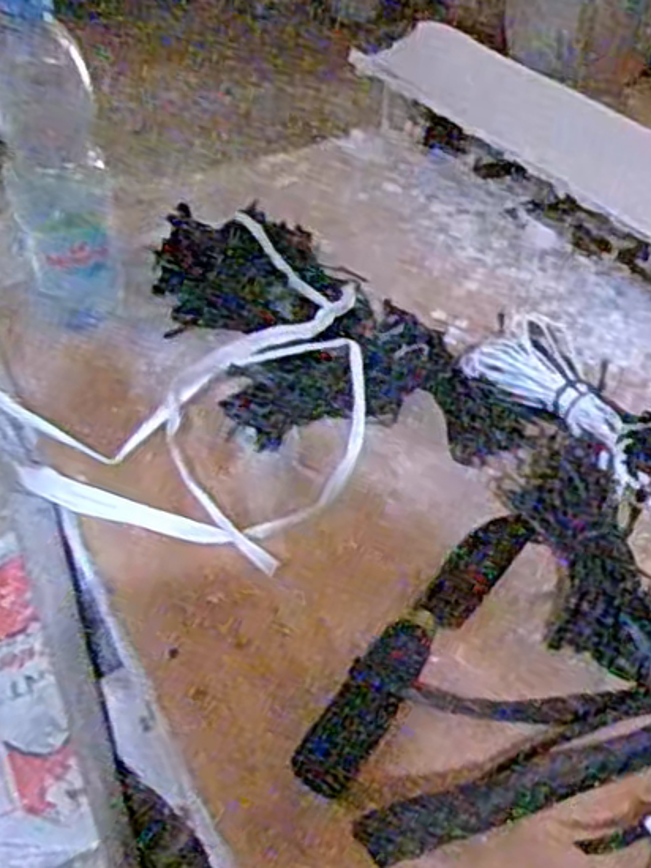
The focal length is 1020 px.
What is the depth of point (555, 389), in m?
0.598
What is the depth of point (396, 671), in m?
0.508
